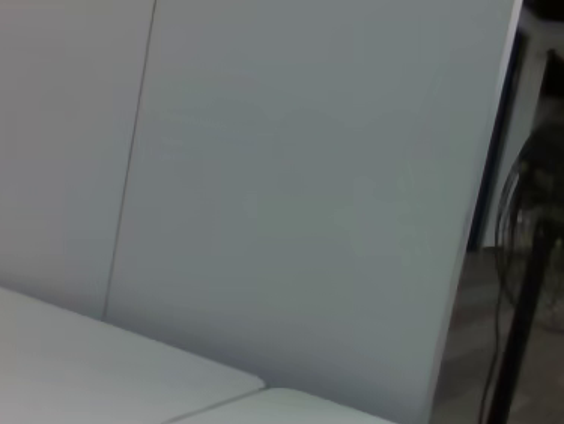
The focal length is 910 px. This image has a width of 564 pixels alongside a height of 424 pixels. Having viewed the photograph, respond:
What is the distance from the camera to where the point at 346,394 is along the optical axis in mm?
906

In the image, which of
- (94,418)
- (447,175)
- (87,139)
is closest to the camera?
(94,418)

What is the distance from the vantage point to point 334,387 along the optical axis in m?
0.911

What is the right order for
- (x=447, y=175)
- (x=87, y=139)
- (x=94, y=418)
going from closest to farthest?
(x=94, y=418) < (x=447, y=175) < (x=87, y=139)

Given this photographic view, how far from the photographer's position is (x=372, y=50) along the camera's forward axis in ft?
2.933

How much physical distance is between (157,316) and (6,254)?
0.213m

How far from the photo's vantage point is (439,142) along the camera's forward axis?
86.7 cm

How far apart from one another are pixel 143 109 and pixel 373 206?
28.2 centimetres

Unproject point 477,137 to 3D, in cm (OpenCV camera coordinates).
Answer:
(17.9, -6.8, 85.4)

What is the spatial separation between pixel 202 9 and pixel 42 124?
0.770 ft

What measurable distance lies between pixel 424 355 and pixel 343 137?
0.225 m

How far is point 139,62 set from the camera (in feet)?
3.281

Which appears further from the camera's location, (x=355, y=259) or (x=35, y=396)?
(x=355, y=259)

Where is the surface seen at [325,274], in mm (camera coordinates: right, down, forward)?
(43, 62, 912)

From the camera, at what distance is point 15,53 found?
1061 mm

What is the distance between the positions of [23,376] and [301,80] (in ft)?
1.291

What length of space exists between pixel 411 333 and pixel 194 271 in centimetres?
24.1

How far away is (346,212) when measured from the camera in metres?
0.903

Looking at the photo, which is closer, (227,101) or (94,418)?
(94,418)

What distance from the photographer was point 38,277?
3.455ft

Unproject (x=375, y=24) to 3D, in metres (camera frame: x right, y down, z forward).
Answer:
(0.089, -0.180, 0.893)

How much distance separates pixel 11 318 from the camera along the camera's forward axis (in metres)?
0.944

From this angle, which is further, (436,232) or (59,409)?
(436,232)
